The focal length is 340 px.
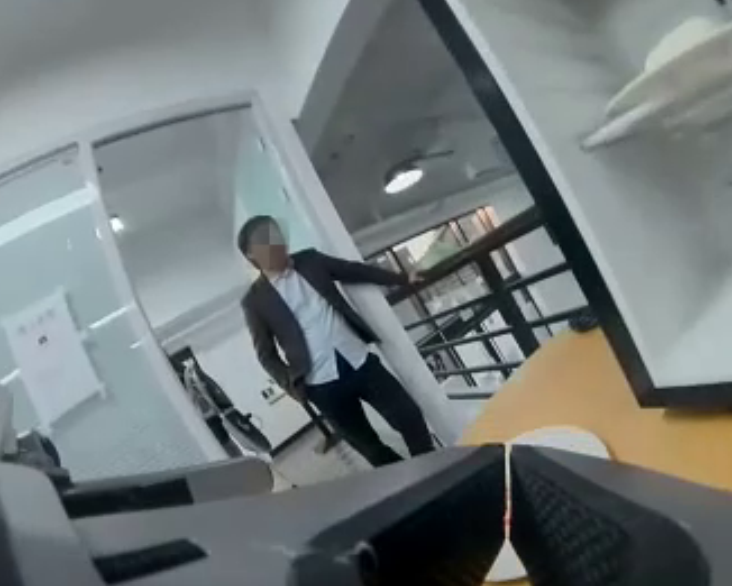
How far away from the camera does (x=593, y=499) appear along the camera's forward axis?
56 mm

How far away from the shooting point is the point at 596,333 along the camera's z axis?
39.9 centimetres

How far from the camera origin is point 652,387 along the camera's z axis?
170 millimetres

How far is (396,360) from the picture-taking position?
1.747m

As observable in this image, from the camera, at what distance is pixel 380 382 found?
1.589 meters

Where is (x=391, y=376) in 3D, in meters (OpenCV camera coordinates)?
(0.110, 0.395, 1.640)

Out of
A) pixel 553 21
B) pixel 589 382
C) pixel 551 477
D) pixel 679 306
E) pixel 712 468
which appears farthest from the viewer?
pixel 589 382

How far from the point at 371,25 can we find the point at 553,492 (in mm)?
1802

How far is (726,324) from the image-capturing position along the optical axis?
0.479 ft

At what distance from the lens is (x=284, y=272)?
1.599 meters

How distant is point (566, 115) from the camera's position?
18.2cm

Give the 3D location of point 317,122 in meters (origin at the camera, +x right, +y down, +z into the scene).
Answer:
(-0.338, -1.004, 2.022)

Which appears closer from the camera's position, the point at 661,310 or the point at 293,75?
the point at 661,310

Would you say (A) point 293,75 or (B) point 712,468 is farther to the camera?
(A) point 293,75

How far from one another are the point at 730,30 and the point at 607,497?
0.686 feet

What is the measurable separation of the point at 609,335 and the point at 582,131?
145 mm

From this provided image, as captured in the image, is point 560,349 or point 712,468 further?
point 560,349

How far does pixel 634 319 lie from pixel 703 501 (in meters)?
0.162

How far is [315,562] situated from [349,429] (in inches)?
65.12

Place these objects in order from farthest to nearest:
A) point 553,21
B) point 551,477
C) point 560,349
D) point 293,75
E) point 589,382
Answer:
point 293,75 > point 560,349 > point 589,382 > point 553,21 > point 551,477

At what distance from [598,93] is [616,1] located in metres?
0.141

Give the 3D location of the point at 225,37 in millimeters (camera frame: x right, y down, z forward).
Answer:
(-987, -1513, 1918)

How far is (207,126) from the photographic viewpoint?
186.7cm
